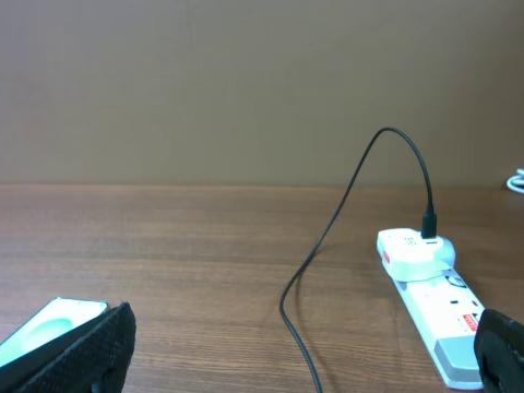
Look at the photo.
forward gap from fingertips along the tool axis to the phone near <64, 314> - 7.7 inches
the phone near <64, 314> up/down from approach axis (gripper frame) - 7.2 inches down
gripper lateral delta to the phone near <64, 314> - 9.5 inches left
